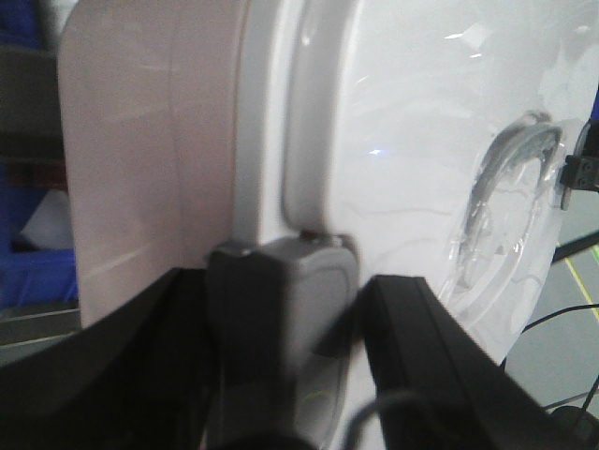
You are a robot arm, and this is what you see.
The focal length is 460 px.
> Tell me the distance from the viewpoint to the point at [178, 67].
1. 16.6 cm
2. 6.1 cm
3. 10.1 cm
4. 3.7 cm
3
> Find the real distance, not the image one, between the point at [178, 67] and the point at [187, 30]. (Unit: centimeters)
0.8 cm
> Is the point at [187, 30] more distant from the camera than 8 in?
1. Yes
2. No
2
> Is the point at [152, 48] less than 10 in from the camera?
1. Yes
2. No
1
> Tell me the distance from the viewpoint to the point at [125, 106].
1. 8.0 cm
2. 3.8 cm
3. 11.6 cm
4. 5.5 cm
3
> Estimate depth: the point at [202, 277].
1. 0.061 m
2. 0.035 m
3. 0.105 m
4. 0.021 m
3
